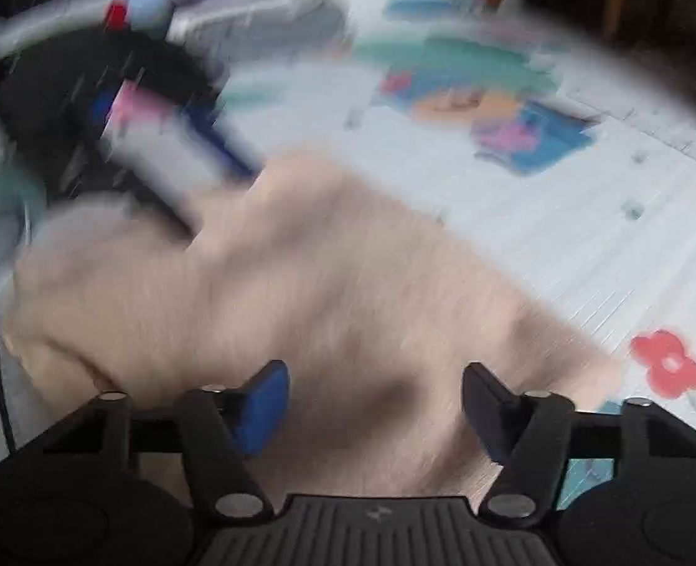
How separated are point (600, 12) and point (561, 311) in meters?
1.297

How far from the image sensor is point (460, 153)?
429 millimetres

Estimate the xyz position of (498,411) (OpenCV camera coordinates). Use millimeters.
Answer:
(35, 30, 101)

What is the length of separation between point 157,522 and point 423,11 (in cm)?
115.3

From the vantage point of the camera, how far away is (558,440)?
7.5cm

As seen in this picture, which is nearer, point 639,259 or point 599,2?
point 639,259

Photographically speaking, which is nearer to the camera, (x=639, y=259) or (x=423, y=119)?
(x=639, y=259)

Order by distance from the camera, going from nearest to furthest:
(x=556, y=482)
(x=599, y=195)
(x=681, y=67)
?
(x=556, y=482), (x=599, y=195), (x=681, y=67)

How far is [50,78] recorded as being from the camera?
0.186m

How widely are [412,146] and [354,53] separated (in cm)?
32.7

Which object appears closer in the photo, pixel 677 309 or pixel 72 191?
pixel 72 191

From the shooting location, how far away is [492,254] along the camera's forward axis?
1.057 ft

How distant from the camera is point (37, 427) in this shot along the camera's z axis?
20.8cm

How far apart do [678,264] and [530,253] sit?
0.140 metres

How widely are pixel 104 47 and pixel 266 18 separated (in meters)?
0.457

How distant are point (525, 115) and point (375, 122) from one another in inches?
7.64

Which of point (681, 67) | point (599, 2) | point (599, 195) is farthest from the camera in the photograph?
point (599, 2)

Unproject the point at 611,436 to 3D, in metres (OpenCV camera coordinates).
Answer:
(0.053, 0.032, 0.080)

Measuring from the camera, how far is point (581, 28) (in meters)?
0.993

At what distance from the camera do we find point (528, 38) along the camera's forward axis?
81.7cm

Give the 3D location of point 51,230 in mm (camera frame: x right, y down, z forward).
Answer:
(-251, -41, 333)

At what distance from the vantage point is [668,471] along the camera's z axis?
0.179 feet

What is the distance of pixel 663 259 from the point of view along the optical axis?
1.045ft
